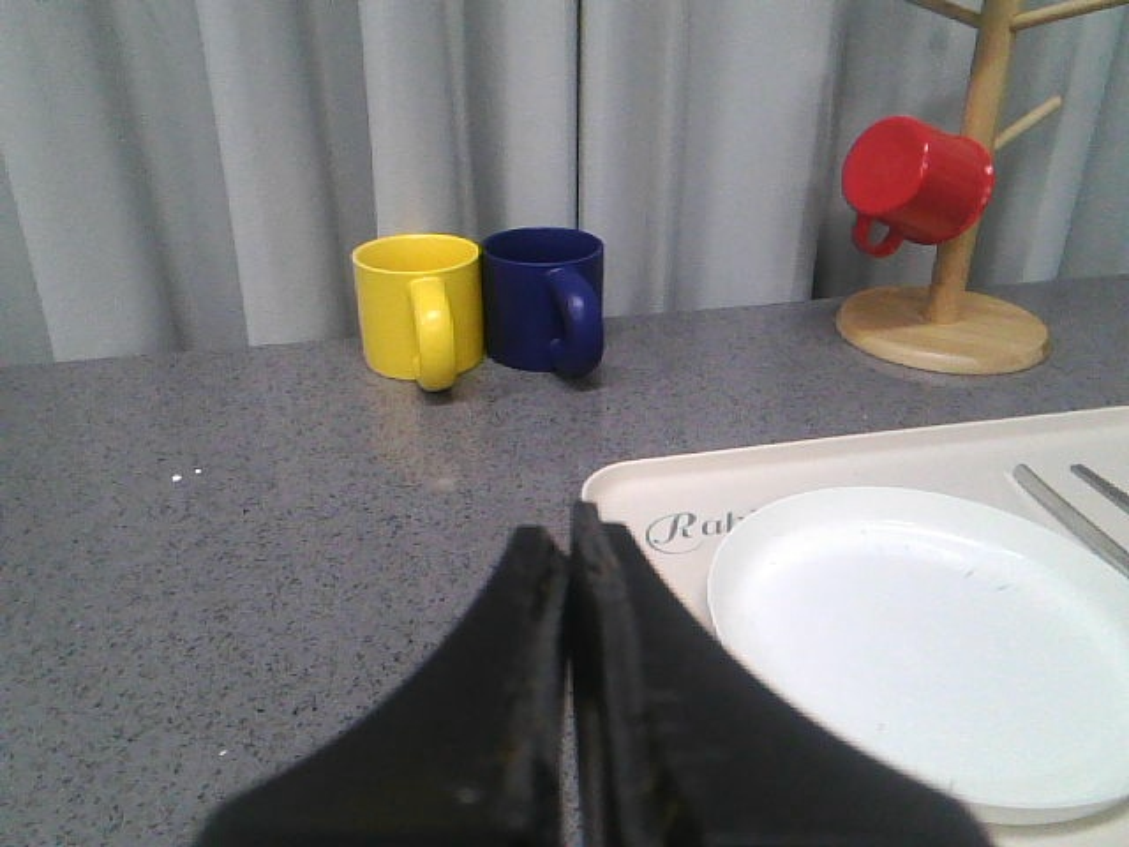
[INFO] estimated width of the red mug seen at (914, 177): 9.4 cm
